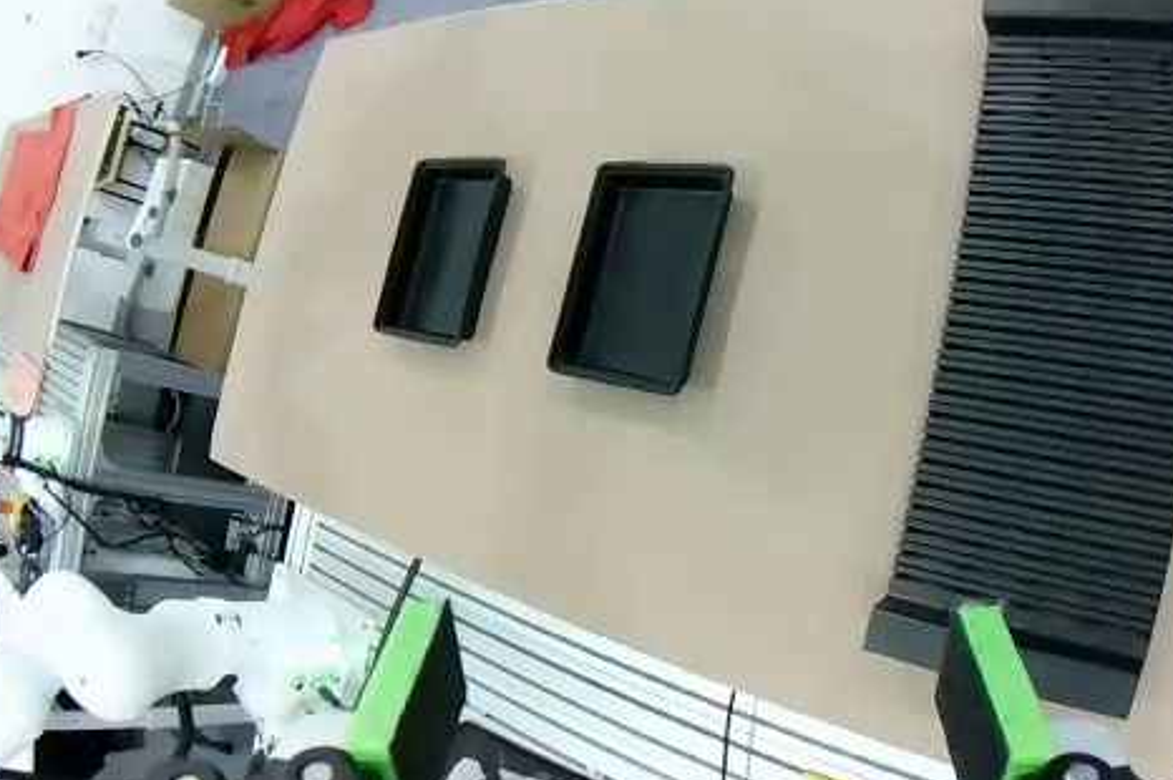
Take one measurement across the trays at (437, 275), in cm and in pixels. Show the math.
Physical size ~ 19.0 cm
Endpoints: (421, 340), (466, 160)
Size in pixels = sqrt((466 - 421)**2 + (340 - 160)**2) = 186 px
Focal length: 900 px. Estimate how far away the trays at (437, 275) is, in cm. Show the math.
Depth = focal length * physical size / size in pixels = 900 * 19.0 / 186 = 91.9 cm
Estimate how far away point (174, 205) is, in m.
2.268
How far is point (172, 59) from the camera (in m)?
3.092
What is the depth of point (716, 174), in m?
0.715
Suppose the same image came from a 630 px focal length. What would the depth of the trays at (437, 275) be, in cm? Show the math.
Depth = focal length * physical size / size in pixels = 630 * 19.0 / 186 = 64.4 cm
